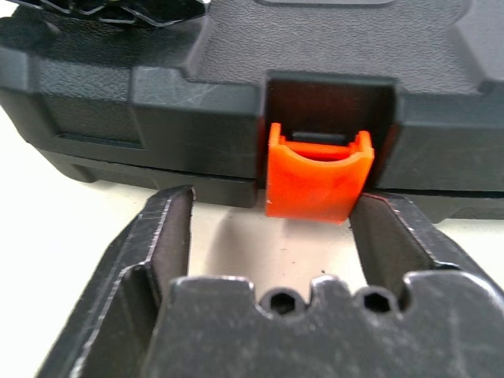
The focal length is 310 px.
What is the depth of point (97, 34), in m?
0.101
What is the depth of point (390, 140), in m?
0.084
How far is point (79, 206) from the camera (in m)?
0.135
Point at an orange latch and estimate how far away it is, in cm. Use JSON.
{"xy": [319, 178], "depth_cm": 9.0}
